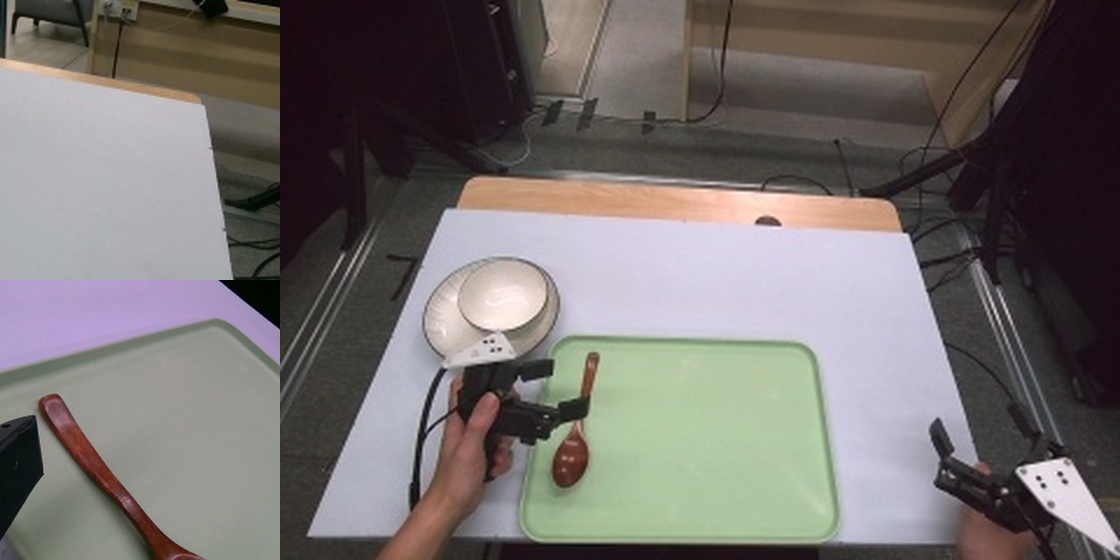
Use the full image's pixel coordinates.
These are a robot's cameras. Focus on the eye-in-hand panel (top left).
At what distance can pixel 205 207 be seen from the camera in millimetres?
272

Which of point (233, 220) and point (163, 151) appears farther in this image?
point (233, 220)

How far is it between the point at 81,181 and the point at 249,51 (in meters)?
1.431

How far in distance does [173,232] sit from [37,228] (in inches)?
3.38

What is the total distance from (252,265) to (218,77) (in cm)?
79.1

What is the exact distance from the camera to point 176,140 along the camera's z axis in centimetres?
36.5

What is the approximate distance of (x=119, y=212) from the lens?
250 millimetres

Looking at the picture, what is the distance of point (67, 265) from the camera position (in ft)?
0.660

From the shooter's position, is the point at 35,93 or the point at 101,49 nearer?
the point at 35,93

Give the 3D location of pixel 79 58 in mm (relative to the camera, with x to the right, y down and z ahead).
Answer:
(-461, -626, 2715)

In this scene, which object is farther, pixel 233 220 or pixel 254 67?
pixel 254 67

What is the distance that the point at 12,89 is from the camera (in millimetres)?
420

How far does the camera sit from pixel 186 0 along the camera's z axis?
1442 mm

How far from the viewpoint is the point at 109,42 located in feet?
5.199

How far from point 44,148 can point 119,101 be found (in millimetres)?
151

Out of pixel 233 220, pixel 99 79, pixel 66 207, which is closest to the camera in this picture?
pixel 66 207

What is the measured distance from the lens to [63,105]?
0.402 meters

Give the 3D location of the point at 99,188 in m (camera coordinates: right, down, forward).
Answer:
(-0.030, 0.036, 0.270)

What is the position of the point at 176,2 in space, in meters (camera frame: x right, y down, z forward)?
(0.147, -0.555, 1.451)

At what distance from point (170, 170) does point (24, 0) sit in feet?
8.844

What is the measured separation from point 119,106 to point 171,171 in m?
0.141

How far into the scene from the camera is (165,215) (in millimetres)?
254

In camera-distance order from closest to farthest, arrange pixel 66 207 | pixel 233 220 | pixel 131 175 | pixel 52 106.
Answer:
pixel 66 207 < pixel 131 175 < pixel 52 106 < pixel 233 220
